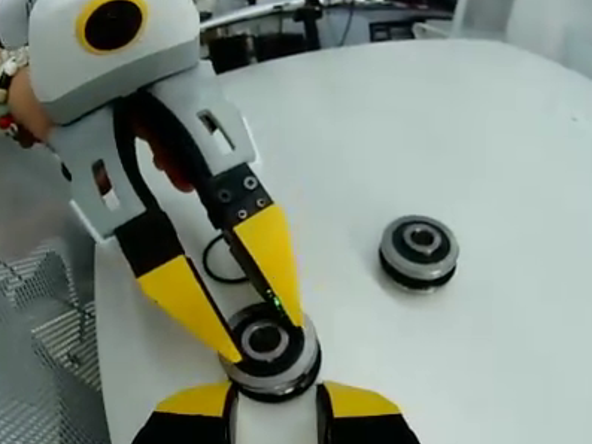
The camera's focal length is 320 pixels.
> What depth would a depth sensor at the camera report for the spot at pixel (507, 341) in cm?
12.0 cm
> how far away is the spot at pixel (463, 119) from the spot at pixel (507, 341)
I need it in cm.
25.6 cm
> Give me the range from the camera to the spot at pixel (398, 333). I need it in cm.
13.5 cm
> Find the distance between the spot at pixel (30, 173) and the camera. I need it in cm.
21.0 cm
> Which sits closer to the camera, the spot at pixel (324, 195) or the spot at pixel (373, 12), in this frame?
the spot at pixel (324, 195)
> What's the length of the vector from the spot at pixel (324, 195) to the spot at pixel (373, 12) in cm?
203.6 cm
